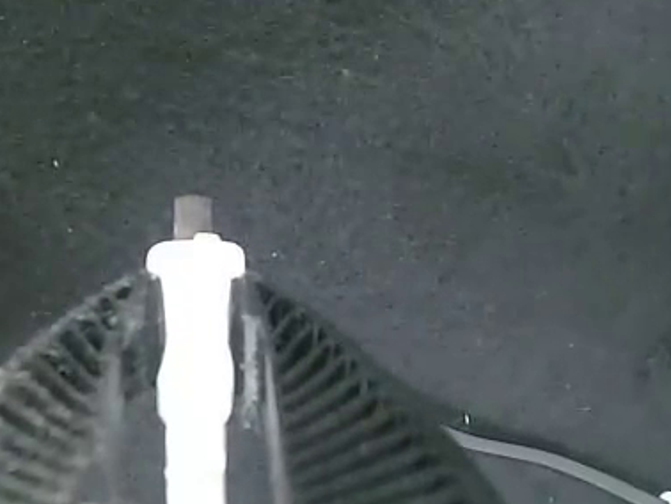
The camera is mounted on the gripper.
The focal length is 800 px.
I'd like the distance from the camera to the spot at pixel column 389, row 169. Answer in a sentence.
Along the camera's viewing axis, the spot at pixel column 389, row 169 is 22.2 centimeters out.
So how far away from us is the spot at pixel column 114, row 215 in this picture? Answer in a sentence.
From where the picture was taken, the spot at pixel column 114, row 215 is about 21.6 centimeters away.
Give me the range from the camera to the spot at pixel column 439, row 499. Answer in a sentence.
The spot at pixel column 439, row 499 has a depth from the camera of 8.9 centimeters.
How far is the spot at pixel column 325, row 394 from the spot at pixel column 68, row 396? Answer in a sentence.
The 3D distance between the spot at pixel column 325, row 394 and the spot at pixel column 68, row 396 comes to 3.2 centimeters.
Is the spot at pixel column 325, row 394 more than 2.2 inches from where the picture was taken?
Yes.
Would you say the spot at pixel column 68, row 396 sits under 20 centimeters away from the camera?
Yes.
